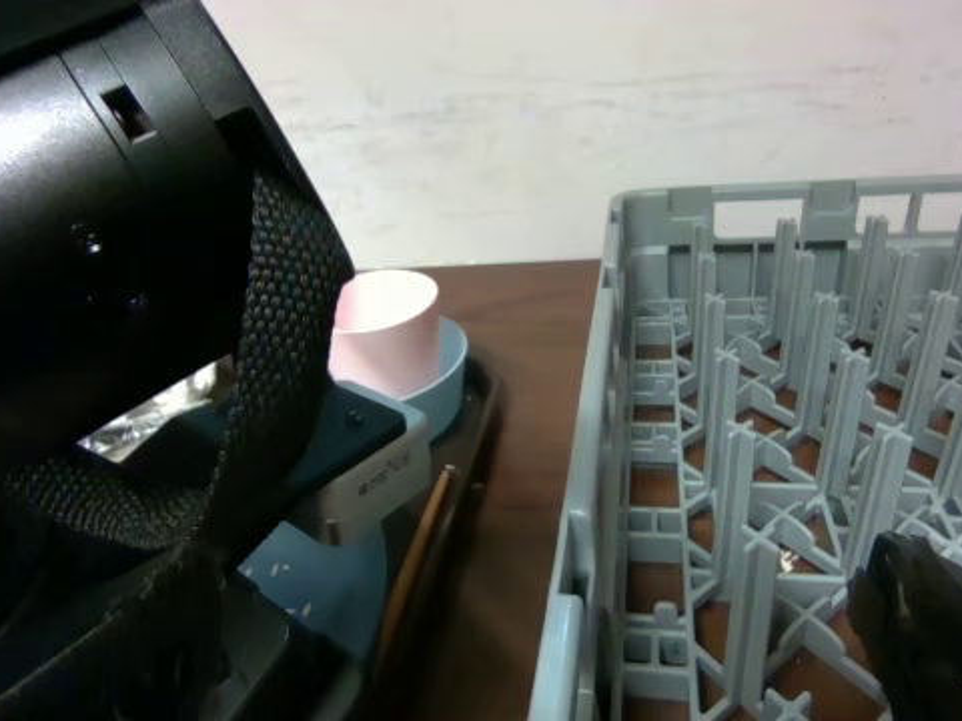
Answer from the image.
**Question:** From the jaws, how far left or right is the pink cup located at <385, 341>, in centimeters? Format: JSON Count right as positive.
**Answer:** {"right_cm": -7.8}

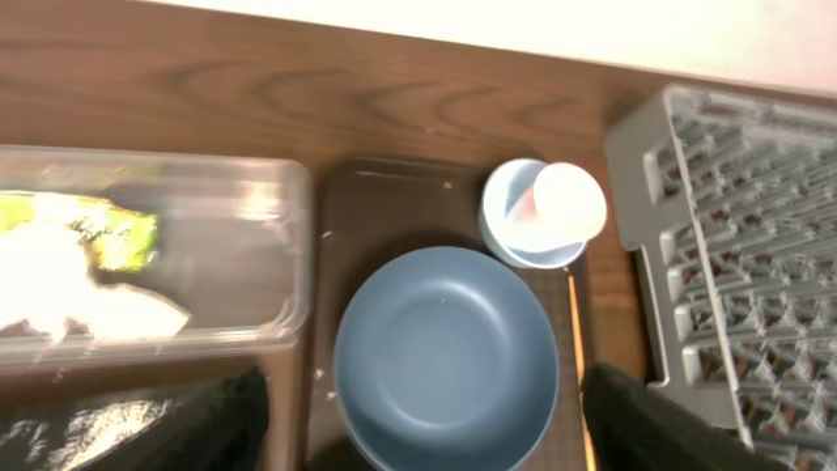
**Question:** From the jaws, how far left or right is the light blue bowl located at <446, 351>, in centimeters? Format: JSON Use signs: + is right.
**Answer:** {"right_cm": 2.4}

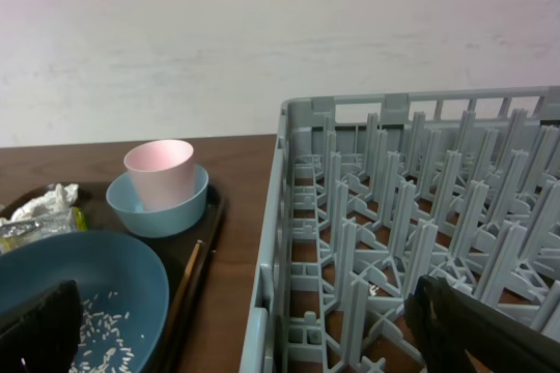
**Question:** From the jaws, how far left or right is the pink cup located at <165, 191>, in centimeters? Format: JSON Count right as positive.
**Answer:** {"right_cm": -8.0}

